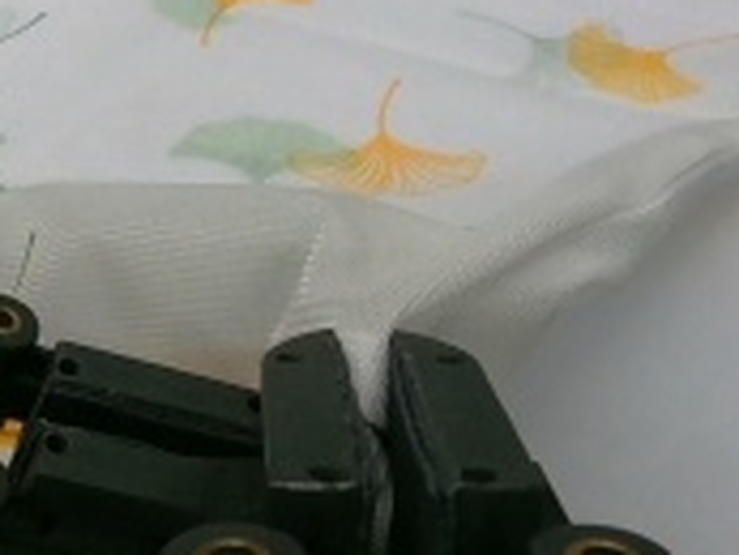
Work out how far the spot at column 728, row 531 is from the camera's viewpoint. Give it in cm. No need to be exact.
I'd estimate 19cm.
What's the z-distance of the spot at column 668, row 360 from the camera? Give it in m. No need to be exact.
Maybe 0.22m.
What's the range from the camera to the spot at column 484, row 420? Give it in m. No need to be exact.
Approximately 0.09m.
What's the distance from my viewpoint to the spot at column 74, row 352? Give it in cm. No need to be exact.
It's 10cm away.
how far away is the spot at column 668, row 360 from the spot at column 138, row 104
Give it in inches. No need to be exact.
7in or so.
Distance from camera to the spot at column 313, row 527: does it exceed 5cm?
yes
